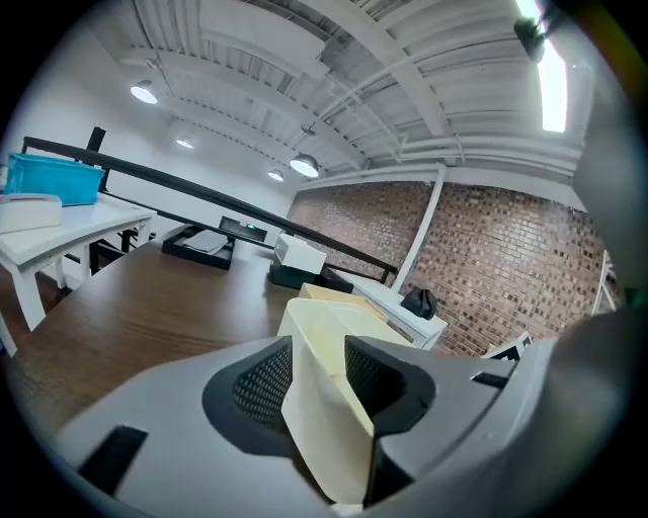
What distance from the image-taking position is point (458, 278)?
1.454 m

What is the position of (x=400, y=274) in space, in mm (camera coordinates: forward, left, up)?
(1985, -1055, -251)

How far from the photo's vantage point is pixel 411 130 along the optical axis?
6.025 ft

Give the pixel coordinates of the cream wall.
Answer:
[327, 405]

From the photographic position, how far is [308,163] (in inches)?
91.96

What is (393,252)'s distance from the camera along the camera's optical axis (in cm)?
232.2

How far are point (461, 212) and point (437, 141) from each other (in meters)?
1.032

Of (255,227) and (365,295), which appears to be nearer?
(365,295)

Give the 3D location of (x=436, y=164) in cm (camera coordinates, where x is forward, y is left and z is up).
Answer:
(180.3, -170.7, 140.3)

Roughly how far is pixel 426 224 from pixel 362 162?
2.325 m

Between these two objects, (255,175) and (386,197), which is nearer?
(386,197)

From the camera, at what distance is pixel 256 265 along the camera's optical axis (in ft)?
2.010

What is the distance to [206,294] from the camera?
11.41 inches

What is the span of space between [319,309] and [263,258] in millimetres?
643

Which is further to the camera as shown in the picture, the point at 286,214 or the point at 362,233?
the point at 286,214

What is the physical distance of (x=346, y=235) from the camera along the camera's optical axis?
10.786 ft

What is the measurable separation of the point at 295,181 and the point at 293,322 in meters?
6.156

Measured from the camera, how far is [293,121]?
2.741m
